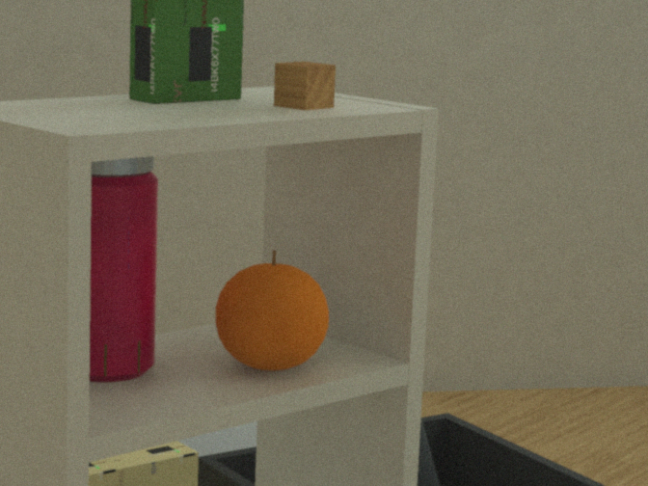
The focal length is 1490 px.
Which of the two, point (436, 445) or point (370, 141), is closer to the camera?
point (370, 141)

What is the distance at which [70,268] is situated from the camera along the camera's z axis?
2.721 feet

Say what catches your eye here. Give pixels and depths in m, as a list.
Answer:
- cube [304,85]: 0.974 m

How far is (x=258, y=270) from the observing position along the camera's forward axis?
99.3cm

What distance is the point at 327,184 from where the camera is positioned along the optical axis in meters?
1.080

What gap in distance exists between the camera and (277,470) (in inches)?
45.57

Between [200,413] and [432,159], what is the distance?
24.3 cm

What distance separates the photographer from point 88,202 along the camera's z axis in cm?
82.9

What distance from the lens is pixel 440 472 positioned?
5.129 feet

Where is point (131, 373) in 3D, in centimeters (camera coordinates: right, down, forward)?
(-12.5, 8.5, 96.6)

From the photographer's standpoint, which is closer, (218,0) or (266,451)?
(218,0)

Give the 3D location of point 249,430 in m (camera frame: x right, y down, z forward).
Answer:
(-0.095, 0.238, 1.891)

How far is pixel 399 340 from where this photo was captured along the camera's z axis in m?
1.043

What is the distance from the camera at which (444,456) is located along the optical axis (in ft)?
5.122

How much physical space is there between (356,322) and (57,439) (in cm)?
28.5

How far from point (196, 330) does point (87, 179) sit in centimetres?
29.4

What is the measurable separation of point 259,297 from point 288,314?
0.072 feet

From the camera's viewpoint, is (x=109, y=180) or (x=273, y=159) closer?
(x=109, y=180)
